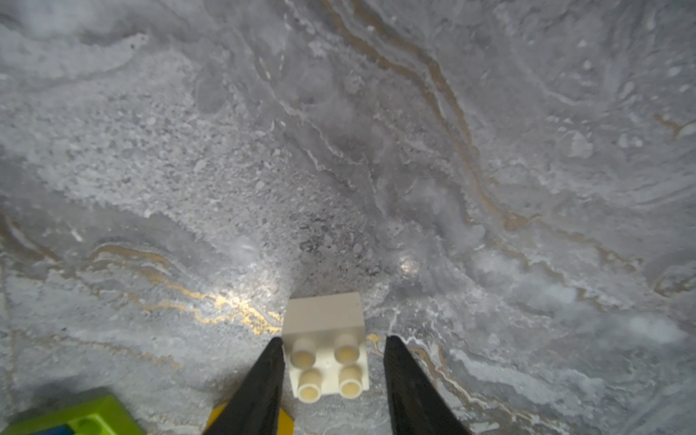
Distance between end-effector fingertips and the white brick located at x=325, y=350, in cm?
My estimate: 0.6 centimeters.
